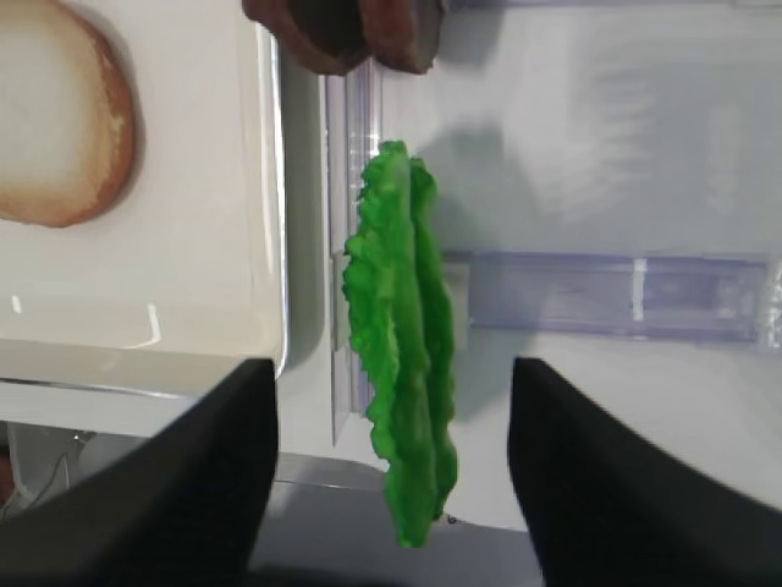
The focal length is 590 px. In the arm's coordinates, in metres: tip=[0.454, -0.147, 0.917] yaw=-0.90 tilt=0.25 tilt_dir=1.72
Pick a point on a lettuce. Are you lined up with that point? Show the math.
Lettuce: pixel (403, 355)
Going straight down, the gripper lands at: (433, 313)
Gap right in the image ≈ -0.006 m
Gap up in the image ≈ -0.008 m
Image right, in the arm's axes = (cos(yaw), sin(yaw)) = (cos(-0.90), sin(-0.90)) = (0.622, -0.783)
Image up, in the arm's axes = (-sin(yaw), cos(yaw)) = (0.783, 0.622)
Move = gap right × image right + gap up × image up = -0.006 × (0.622, -0.783) + (-0.008) × (0.783, 0.622) = (-0.010, 0.000) m
Target = tip + move = (0.454, -0.147) + (-0.010, 0.000) = (0.444, -0.147) m
Distance to move = √((-0.010)² + 0.000²) = 0.010 m
Lined up (within 0.02 m)? 0.010 < 0.02, so yes
